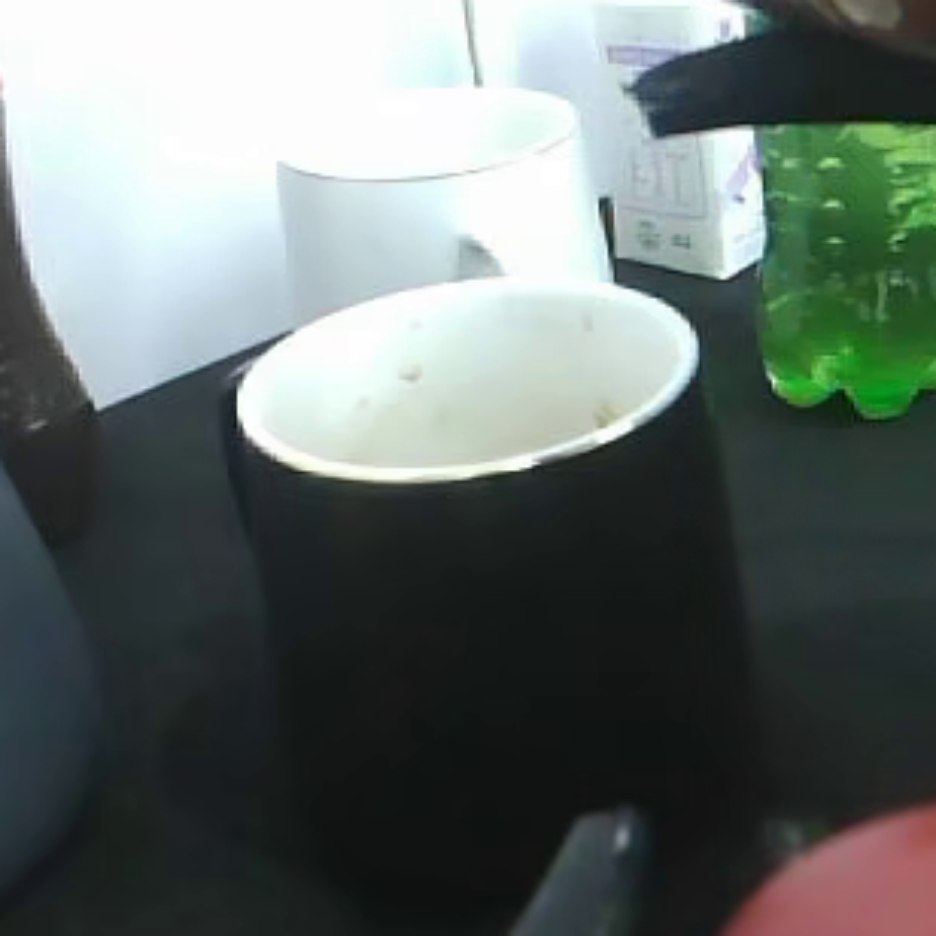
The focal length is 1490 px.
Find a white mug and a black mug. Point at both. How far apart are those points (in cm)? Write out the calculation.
White mug: at (439, 192), depth: about 36.0 cm
Black mug: at (490, 609), depth: about 23.2 cm
Offset in the image plane: about 9.7 cm
Depth offset = 36.0 - 23.2 = 12.8 cm
Total distance = sqrt(offset in the image plane^2 + depth offset^2) = sqrt(9.7^2 + 12.8^2) = 16.1 cm
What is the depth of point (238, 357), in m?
0.485
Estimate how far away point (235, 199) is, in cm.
47.7
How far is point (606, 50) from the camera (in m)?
0.517
